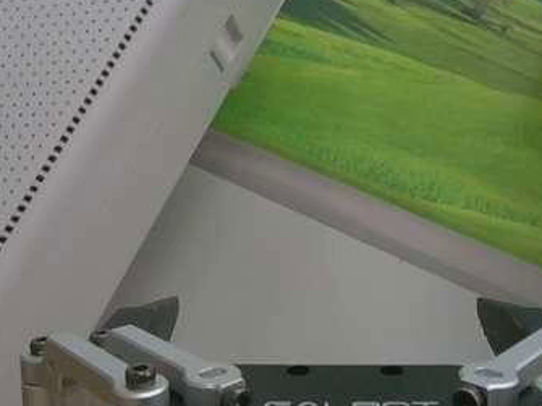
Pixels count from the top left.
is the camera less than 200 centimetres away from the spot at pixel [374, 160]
yes
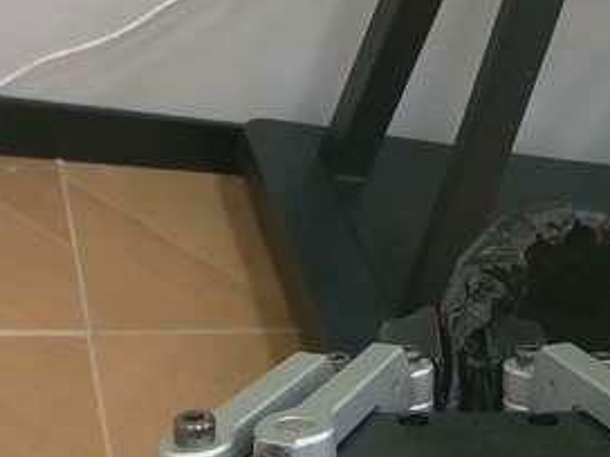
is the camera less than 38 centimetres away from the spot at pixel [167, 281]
no
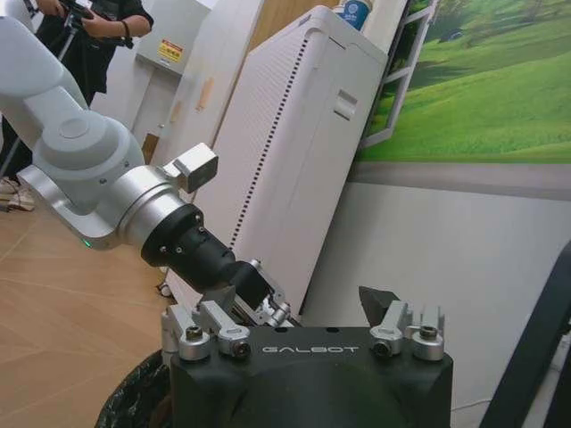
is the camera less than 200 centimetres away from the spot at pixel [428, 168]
yes
